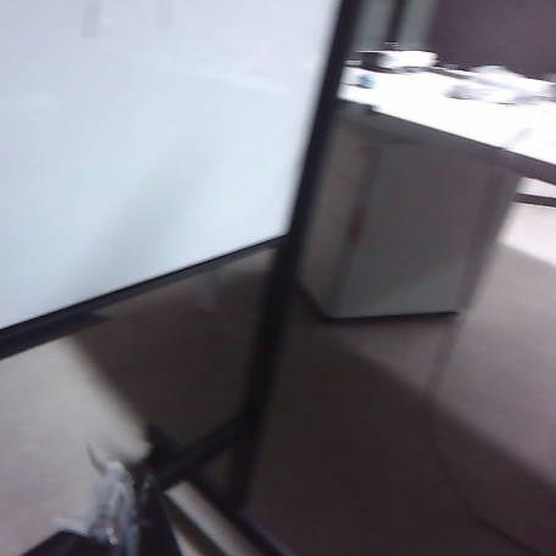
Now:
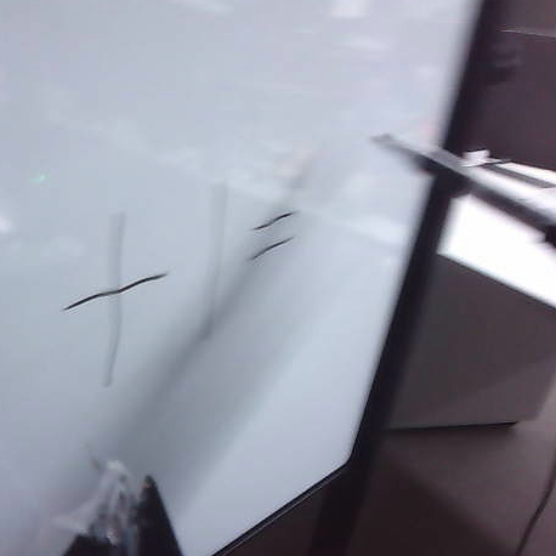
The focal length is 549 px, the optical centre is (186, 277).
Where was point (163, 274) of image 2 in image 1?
out of view
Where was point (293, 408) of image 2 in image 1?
[237, 153]
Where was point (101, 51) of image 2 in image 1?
out of view
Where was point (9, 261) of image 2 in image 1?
out of view
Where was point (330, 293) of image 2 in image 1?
[262, 41]
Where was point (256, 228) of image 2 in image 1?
out of view
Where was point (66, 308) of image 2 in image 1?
out of view
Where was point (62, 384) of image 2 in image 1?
[53, 25]
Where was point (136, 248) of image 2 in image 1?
out of view
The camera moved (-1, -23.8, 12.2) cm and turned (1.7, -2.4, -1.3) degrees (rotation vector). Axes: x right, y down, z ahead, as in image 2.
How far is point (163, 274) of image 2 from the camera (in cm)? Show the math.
In image 1: out of view, so can't triangulate
Depth by eye ≈ 31.8 cm
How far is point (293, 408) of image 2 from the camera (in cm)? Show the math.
In image 1: (237, 153)
Lens distortion: small
With the camera's turn undone = (237, 153) rotated by (-1.7, 2.4, 1.3) degrees = (263, 171)
Shift in y = 171 - 408 = -237 px
Pixels from centre = 171 - 277 = -106 px
Depth = (focal length · move down - pixels from centre · move ahead) / shift = (549 · (-23.8) - (-106) · 12.2) / (-237) = (-13066.2 - (-1293.2)) / (-237) = -11773 / (-237) = 49.7 cm
